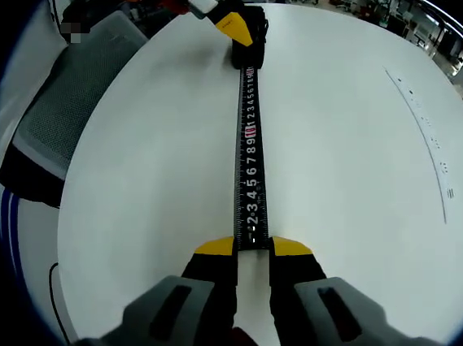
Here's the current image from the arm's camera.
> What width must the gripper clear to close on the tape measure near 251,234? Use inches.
Probably around 0.9 in.
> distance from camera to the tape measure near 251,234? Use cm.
About 11.1 cm from the camera.
